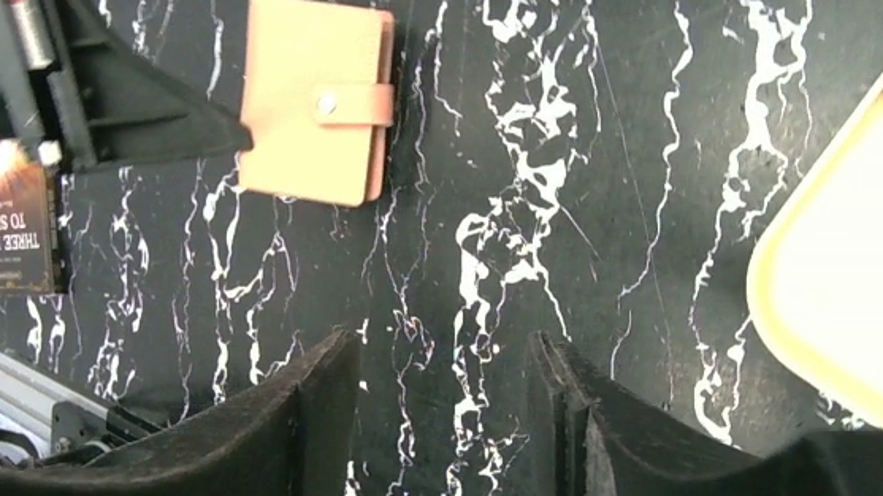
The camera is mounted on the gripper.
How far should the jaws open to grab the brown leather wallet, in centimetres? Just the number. 8.0
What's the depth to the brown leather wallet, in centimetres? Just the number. 33.3
